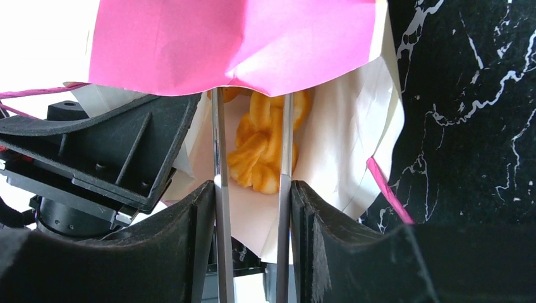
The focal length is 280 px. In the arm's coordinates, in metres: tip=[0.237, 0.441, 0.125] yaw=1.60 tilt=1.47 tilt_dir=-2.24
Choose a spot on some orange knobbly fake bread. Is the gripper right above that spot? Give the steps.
Orange knobbly fake bread: at (253, 161)
Spot straight below the gripper: (422, 177)
Offset right in the image ≈ -0.092 m
Offset up in the image ≈ -0.005 m, ignoring height (the point only appears above the landing spot because of the viewpoint)
Image right, in the arm's axes = (cos(yaw), sin(yaw)) = (cos(1.60), sin(1.60)) = (-0.029, 1.000)
Image up, in the arm's axes = (-sin(yaw), cos(yaw)) = (-1.000, -0.029)
Move = offset right · image right + offset up · image up = -0.092 · (-0.029, 1.000) + (-0.005) · (-1.000, -0.029) = (0.008, -0.092) m
Target = tip + move = (0.237, 0.441) + (0.008, -0.092) = (0.245, 0.349) m
Length of the move = √(0.008² + (-0.092)²) = 0.092 m
Lined up (within 0.02 m)? 0.092 ≥ 0.02, so no
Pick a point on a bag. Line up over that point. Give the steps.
Bag: at (174, 47)
Spot straight below the gripper: (422, 177)
Offset right in the image ≈ 0.028 m, ignoring height (the point only appears left of the landing spot because of the viewpoint)
Offset up in the image ≈ 0.065 m
Image right, in the arm's axes = (cos(yaw), sin(yaw)) = (cos(1.60), sin(1.60)) = (-0.029, 1.000)
Image up, in the arm's axes = (-sin(yaw), cos(yaw)) = (-1.000, -0.029)
Move = offset right · image right + offset up · image up = 0.028 · (-0.029, 1.000) + 0.065 · (-1.000, -0.029) = (-0.066, 0.026) m
Target = tip + move = (0.237, 0.441) + (-0.066, 0.026) = (0.171, 0.467) m
Length of the move = √((-0.066)² + 0.026²) = 0.071 m
Lined up before moving (within 0.02 m)? 0.071 ≥ 0.02, so no
